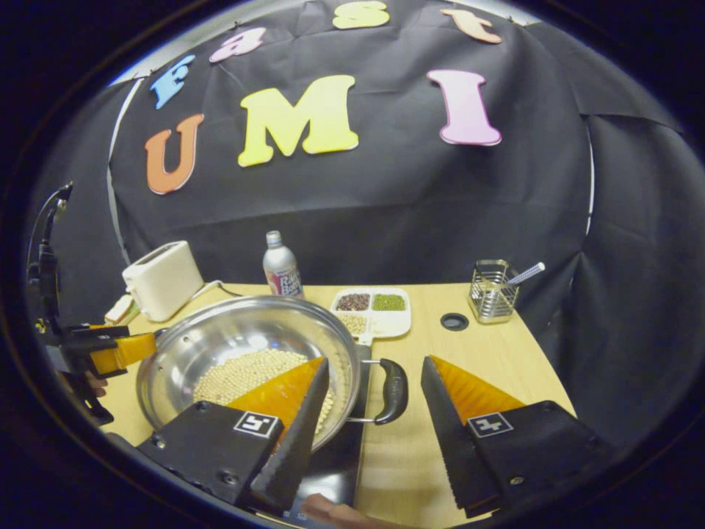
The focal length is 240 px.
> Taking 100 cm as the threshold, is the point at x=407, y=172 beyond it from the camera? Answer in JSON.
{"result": false}
